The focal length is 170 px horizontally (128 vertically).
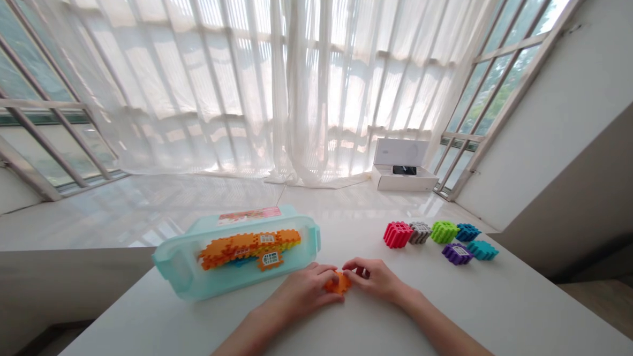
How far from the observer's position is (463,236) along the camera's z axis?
17.60 inches

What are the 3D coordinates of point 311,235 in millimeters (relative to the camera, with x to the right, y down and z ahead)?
(-10, 165, 366)

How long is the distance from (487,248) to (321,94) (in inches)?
38.46

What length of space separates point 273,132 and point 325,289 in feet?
3.00

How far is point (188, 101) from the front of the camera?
3.048 ft

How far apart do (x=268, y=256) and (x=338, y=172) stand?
2.779 feet

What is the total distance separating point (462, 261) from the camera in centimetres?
36.5

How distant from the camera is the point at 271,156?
1070 mm

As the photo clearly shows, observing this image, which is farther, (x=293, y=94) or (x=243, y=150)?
(x=243, y=150)

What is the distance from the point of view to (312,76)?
2.720 feet

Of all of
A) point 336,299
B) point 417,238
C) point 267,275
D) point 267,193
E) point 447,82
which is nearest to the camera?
point 336,299

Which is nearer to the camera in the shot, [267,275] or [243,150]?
[267,275]

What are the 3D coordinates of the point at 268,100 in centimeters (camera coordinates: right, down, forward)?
(-22.2, -49.4, 88.3)

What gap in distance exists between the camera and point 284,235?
44.0cm

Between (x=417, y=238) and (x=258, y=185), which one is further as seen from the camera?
(x=258, y=185)

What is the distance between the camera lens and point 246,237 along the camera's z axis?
1.394 feet

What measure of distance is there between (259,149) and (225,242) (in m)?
0.73

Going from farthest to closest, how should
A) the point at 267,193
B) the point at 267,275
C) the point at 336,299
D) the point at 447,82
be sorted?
the point at 267,193 > the point at 447,82 > the point at 267,275 > the point at 336,299

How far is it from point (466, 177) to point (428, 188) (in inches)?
8.96

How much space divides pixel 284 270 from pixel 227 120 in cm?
97.1

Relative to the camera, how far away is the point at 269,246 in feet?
1.37

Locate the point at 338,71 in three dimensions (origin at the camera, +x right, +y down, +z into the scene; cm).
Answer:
(10.7, -65.2, 79.9)

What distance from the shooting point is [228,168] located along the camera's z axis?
45.24 inches
